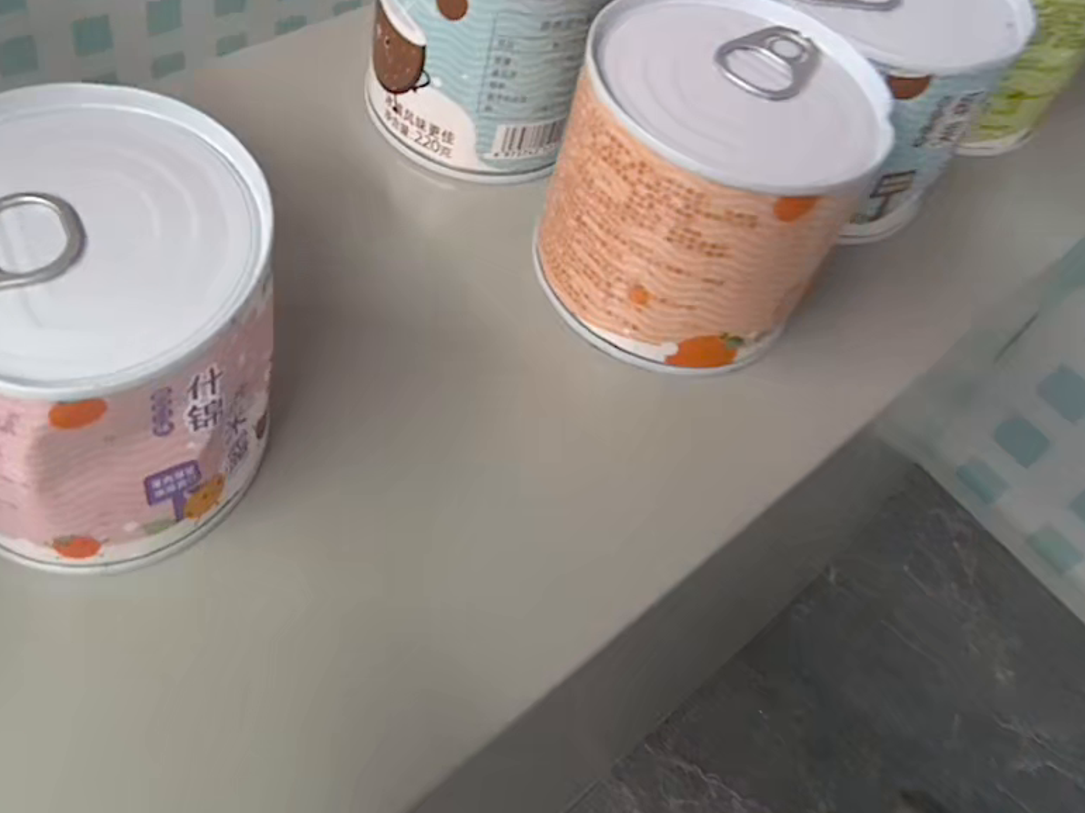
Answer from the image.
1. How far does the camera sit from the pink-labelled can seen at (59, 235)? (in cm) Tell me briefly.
Close to 17.8 centimetres.
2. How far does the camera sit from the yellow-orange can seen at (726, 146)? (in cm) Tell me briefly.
Close to 21.5 centimetres.
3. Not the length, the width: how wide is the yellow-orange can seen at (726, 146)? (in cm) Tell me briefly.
Approximately 6.7 centimetres.
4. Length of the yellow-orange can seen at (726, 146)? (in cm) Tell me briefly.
Maybe 9.5 centimetres.
